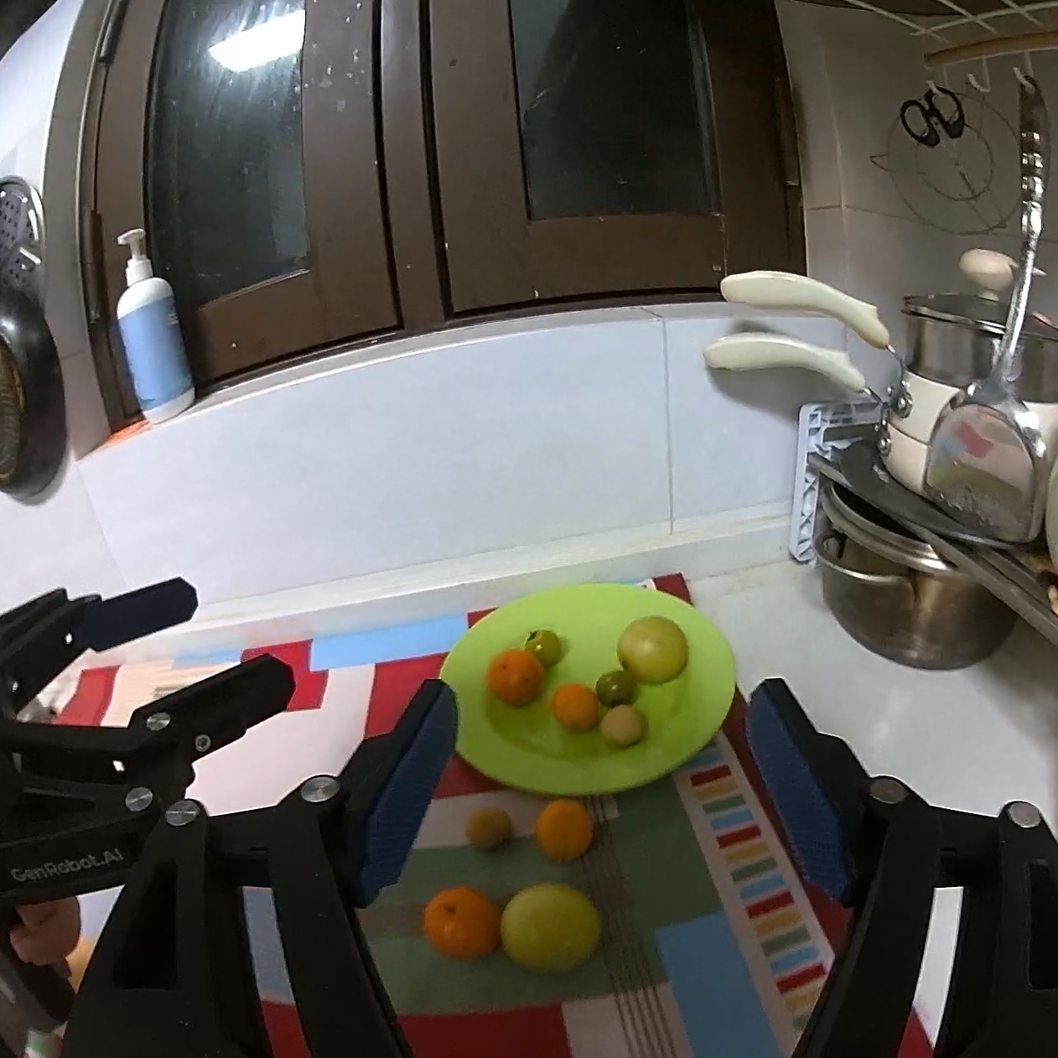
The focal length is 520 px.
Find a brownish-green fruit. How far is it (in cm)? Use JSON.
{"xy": [653, 647], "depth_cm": 35.3}
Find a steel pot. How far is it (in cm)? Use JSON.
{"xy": [919, 613], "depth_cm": 33.2}
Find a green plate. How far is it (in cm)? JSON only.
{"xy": [518, 745], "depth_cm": 32.9}
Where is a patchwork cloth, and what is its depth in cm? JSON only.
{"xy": [713, 961], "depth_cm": 19.5}
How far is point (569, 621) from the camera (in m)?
0.440
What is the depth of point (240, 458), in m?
0.364
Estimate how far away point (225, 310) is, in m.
0.355
